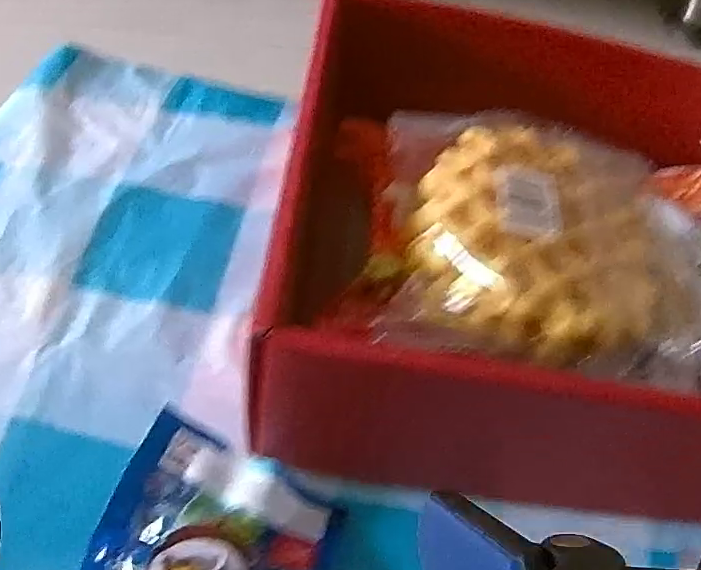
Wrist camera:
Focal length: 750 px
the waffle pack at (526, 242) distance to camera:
20.9 cm
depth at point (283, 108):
34.8 cm
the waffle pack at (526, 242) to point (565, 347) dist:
3.1 cm
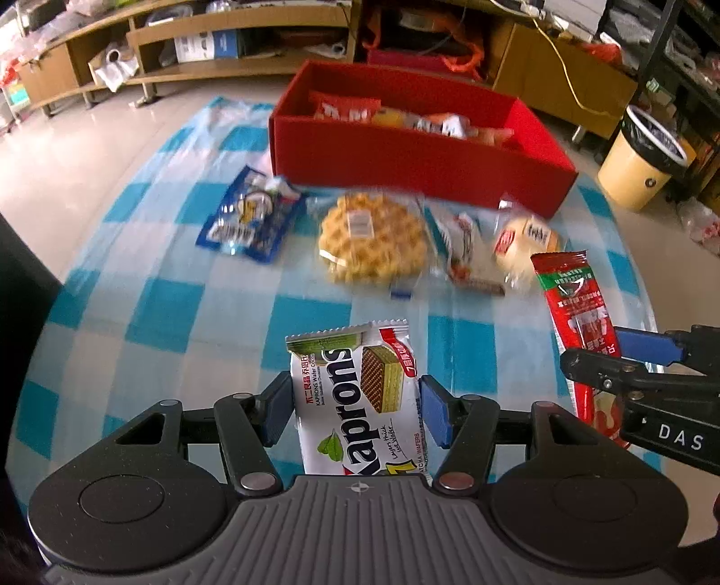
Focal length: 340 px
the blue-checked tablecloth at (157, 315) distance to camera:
22.0 cm
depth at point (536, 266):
17.5 cm
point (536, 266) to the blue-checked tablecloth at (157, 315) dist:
25.9 cm
